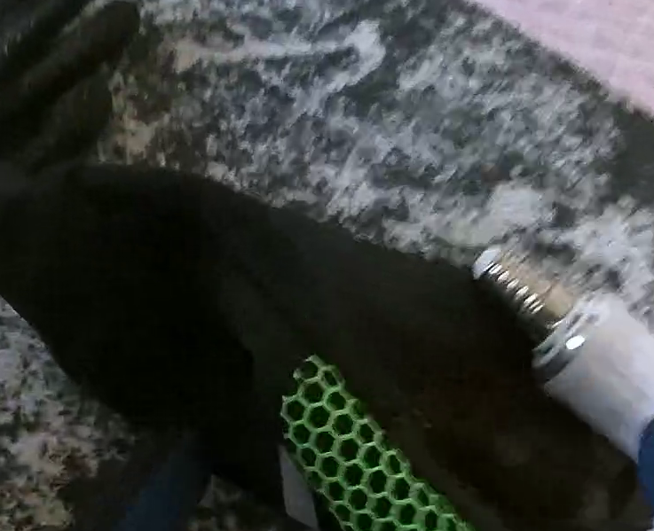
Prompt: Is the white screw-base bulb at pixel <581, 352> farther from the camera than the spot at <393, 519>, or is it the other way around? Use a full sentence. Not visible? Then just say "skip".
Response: Checking the white screw-base bulb at pixel <581, 352> against the spot at <393, 519>, the farther from the camera turns out to be the white screw-base bulb at pixel <581, 352>.

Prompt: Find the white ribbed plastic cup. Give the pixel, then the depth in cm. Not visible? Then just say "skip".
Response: skip

